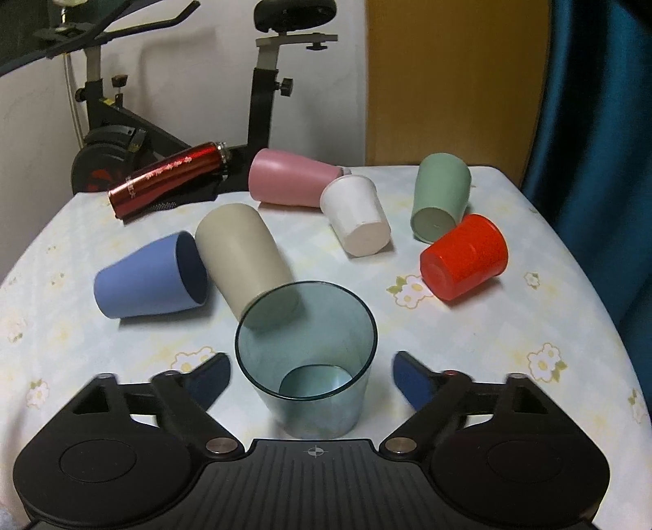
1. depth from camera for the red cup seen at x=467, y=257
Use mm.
Roughly 240 mm
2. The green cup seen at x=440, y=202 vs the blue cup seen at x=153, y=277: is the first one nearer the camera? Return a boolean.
False
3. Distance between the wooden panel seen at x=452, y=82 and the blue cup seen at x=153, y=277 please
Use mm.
Roughly 514 mm
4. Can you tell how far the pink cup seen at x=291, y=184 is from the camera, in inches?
Roughly 14.1 in
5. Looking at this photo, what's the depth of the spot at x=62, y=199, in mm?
Roughly 937 mm
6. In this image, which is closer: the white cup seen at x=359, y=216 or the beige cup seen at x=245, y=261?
The beige cup
